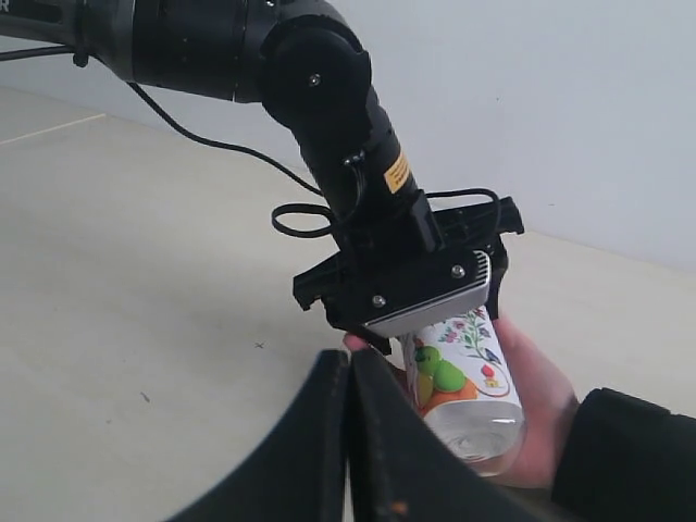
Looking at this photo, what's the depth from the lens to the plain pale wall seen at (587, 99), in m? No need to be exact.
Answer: Estimated at 0.62 m.
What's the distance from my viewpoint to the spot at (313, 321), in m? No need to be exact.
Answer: Close to 0.53 m.
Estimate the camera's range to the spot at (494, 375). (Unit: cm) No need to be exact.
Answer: It's roughly 30 cm from the lens.
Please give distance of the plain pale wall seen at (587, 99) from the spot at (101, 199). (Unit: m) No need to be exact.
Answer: I'd say 0.63 m.
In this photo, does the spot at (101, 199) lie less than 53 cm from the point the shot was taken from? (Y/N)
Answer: N.
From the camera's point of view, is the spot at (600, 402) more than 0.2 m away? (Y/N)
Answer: Y.
